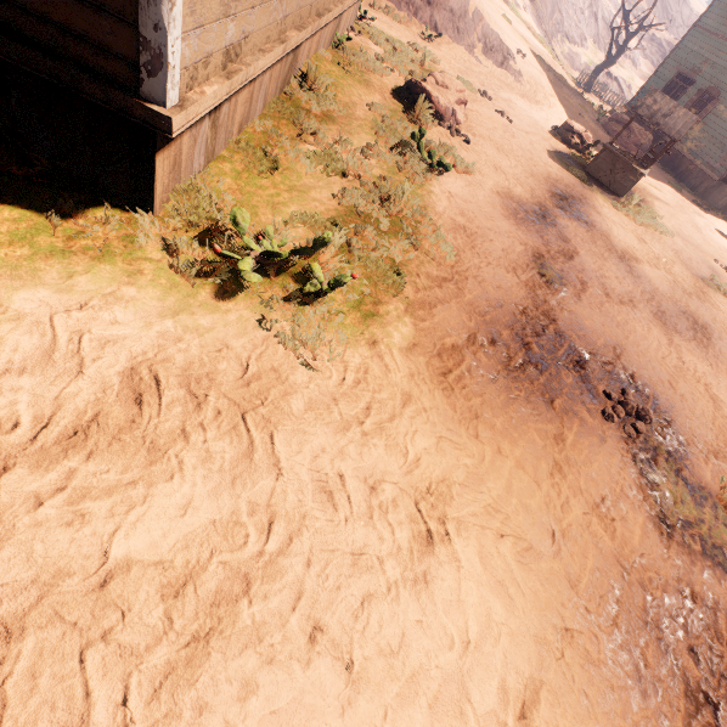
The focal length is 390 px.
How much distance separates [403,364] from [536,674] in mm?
2421

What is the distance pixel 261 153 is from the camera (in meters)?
4.70

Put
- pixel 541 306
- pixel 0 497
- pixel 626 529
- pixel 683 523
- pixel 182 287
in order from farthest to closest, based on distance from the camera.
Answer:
pixel 541 306, pixel 683 523, pixel 626 529, pixel 182 287, pixel 0 497

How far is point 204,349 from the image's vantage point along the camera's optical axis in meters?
2.89

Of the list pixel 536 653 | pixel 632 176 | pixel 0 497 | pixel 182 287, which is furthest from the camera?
pixel 632 176

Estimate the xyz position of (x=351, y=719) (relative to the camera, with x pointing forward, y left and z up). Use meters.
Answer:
(1.98, 0.06, -1.81)

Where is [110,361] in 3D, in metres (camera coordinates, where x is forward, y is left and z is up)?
(2.54, 1.65, 0.01)

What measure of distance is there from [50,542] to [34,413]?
75cm

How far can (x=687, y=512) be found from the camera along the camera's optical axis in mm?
4069

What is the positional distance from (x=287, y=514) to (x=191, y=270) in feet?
6.82

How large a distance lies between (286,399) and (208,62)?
2.76m

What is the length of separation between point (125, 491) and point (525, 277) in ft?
18.6

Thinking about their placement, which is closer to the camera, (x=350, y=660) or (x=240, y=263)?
(x=350, y=660)

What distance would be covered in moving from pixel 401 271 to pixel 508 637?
347 centimetres

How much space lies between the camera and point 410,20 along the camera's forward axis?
577 inches

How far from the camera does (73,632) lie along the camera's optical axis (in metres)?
1.76

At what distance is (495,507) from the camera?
313 cm

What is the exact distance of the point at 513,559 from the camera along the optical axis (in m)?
2.90

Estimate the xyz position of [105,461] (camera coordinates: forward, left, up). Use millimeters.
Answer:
(2205, 1464, -555)

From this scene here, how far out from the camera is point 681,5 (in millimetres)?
57400

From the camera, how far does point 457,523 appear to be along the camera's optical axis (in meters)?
2.90

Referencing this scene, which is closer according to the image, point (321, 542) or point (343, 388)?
point (321, 542)

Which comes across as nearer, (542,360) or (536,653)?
(536,653)
